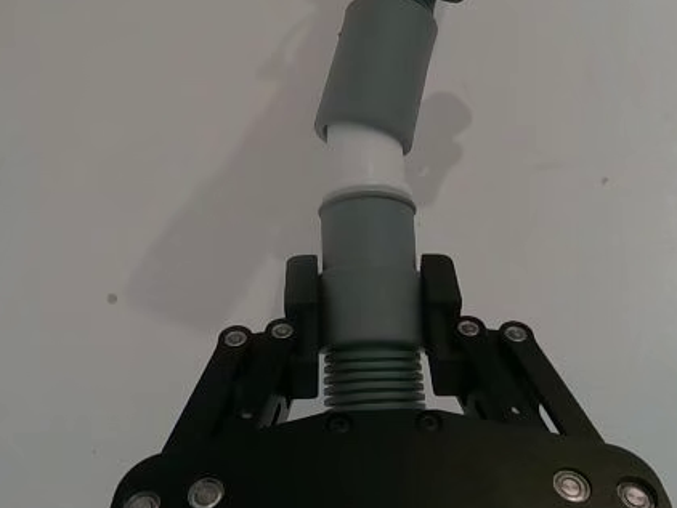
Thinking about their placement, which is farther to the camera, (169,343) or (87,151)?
(87,151)

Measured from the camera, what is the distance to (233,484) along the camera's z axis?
109 millimetres

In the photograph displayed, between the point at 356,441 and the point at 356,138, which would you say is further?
the point at 356,138

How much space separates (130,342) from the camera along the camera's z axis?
27.9cm

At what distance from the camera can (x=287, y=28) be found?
356 millimetres

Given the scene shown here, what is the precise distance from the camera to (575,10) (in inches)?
11.89

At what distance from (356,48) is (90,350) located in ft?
0.602

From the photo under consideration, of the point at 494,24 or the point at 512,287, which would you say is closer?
the point at 512,287

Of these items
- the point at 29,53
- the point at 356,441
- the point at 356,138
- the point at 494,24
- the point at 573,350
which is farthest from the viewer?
the point at 29,53

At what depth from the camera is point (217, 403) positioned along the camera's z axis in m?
0.136

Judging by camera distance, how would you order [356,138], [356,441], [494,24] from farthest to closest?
[494,24] → [356,138] → [356,441]

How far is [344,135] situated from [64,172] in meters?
0.217

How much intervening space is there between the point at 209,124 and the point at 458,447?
0.258 metres

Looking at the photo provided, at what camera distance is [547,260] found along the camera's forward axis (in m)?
0.259

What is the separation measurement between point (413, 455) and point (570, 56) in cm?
24.2

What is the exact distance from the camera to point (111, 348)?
0.279 metres

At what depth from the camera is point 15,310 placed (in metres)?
0.296

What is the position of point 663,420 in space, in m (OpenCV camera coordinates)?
(0.115, 0.059, 0.226)

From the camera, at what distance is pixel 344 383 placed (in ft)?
0.505

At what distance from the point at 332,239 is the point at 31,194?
0.751 ft

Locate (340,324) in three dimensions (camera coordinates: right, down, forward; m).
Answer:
(0.001, 0.017, 0.156)

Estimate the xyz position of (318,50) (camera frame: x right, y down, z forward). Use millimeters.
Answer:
(-11, -114, 344)

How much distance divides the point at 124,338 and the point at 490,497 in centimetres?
21.1
